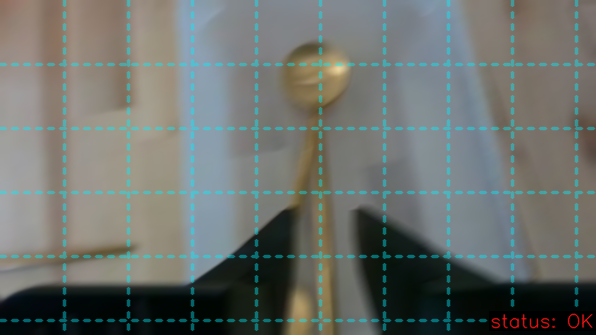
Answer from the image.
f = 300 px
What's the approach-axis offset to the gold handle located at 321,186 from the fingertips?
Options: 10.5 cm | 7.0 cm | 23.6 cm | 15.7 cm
7.0 cm
